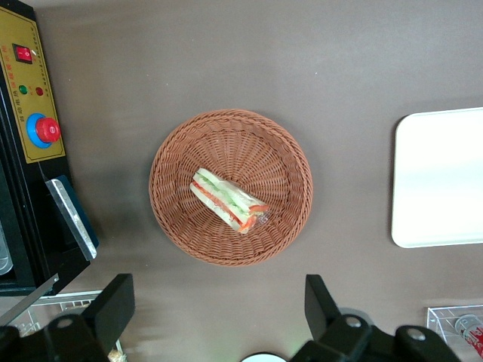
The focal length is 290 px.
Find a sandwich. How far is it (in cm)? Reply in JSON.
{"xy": [226, 199], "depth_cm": 48.4}
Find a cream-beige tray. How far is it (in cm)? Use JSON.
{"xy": [442, 177], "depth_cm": 55.0}
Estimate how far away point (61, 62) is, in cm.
52.9
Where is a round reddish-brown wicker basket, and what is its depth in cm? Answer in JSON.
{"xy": [176, 154], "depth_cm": 53.5}
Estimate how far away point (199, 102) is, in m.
0.537
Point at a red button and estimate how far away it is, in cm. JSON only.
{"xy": [48, 130], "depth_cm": 50.8}
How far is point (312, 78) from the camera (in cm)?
51.6
